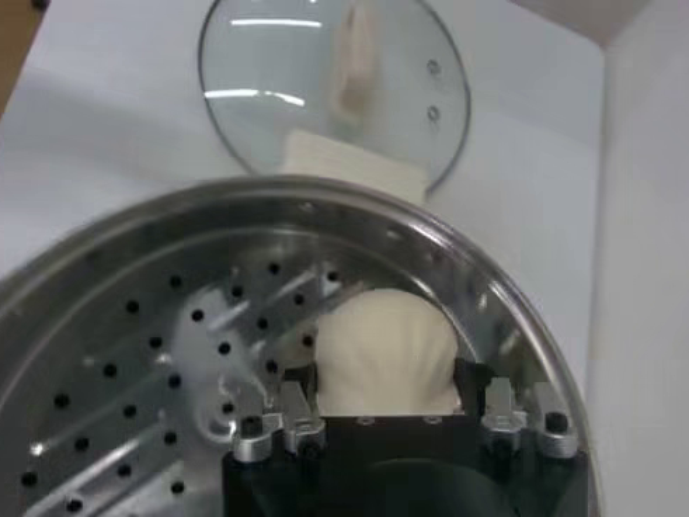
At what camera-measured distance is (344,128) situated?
0.47 metres

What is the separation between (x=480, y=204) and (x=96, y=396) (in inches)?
15.43

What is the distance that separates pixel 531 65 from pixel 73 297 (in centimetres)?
54.5

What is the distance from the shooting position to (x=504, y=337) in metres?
0.25

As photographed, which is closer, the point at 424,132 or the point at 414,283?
the point at 414,283

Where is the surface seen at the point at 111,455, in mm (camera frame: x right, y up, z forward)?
(-116, -98, 232)

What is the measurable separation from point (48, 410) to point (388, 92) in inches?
16.11

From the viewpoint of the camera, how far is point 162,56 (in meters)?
0.44

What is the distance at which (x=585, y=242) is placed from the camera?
1.687ft

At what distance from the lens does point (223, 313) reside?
0.856 ft

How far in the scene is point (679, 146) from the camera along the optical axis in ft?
1.51

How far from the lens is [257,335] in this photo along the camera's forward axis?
0.26 metres

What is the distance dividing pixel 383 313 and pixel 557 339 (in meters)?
0.33

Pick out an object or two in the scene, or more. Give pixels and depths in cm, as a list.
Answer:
- pot wall (518, 351): 24.9 cm
- cover (336, 83): 43.9 cm
- bun (385, 349): 21.4 cm

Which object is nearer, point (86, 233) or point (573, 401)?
point (86, 233)

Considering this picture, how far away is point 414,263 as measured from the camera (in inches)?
9.88

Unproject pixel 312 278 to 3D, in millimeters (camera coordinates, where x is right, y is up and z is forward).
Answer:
(-19, -12, 275)

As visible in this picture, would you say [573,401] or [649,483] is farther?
[649,483]
